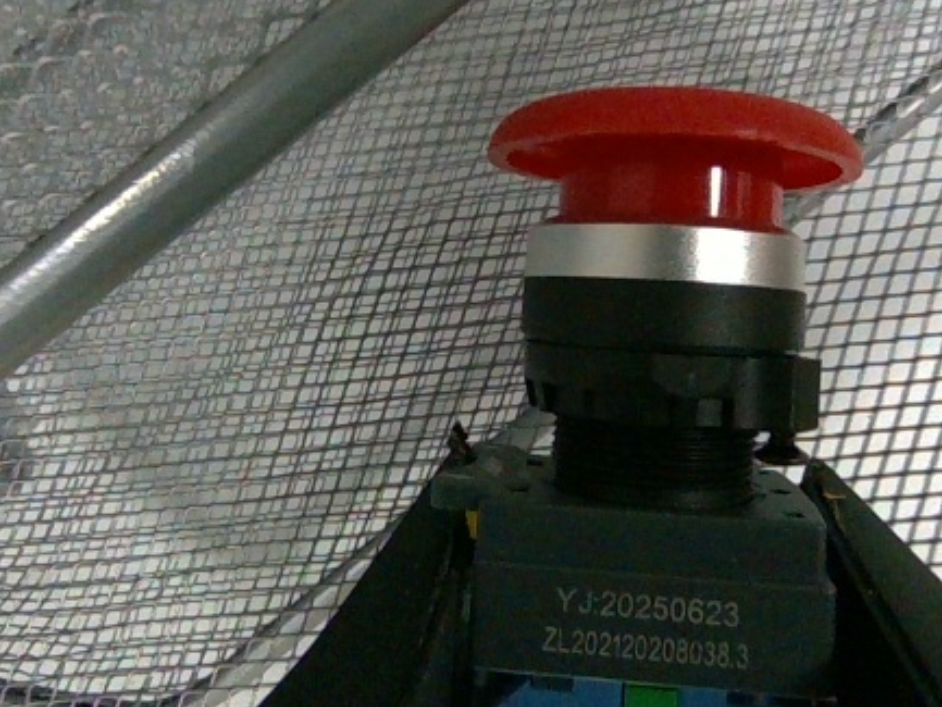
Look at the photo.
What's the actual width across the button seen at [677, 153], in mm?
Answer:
12mm
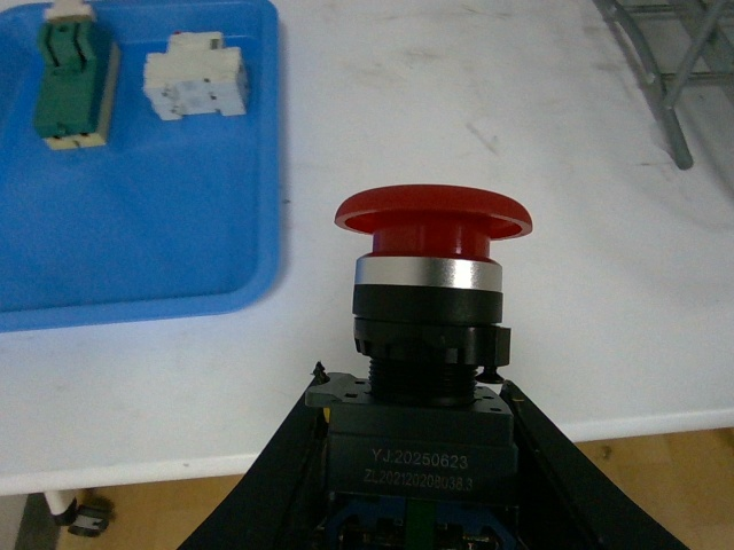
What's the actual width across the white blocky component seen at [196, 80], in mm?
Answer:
80mm
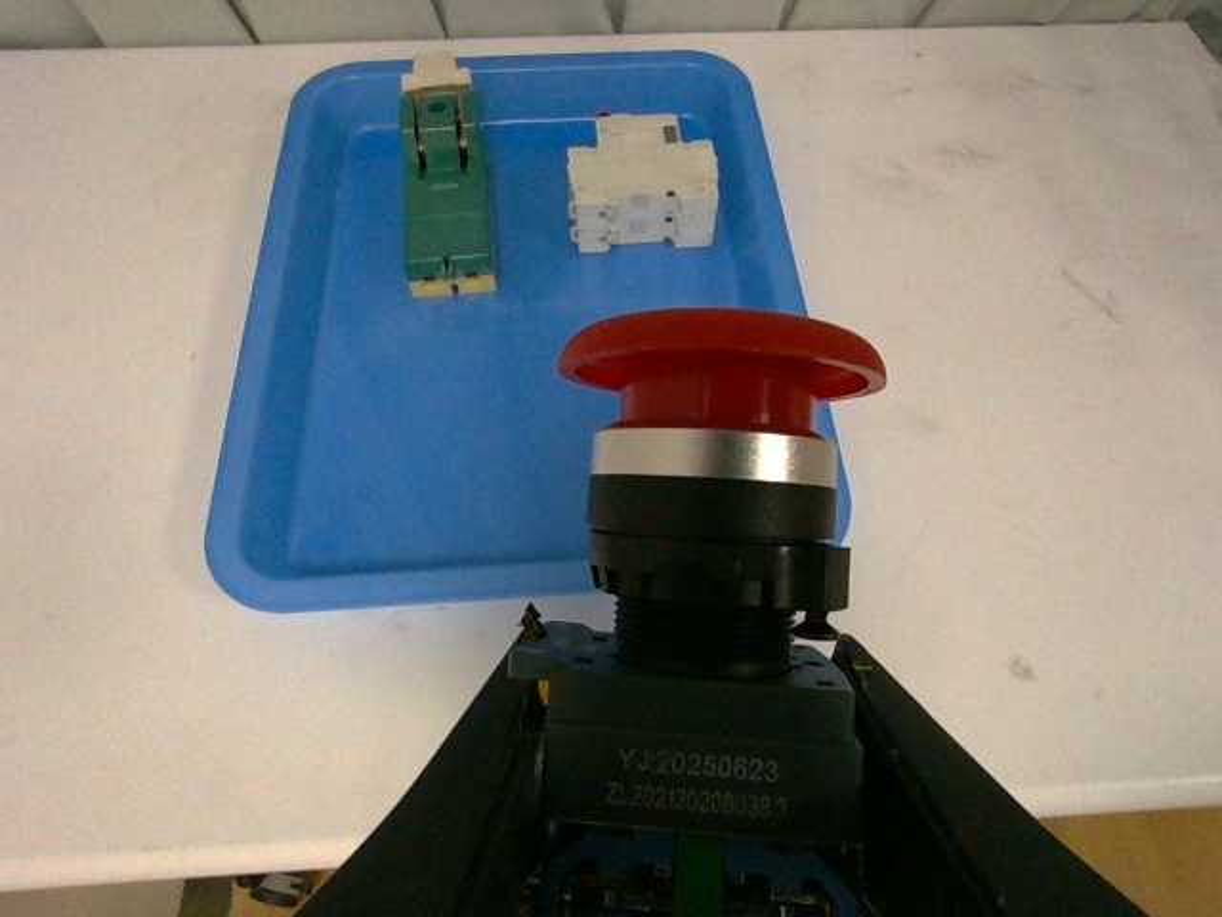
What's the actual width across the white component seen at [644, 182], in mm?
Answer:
74mm
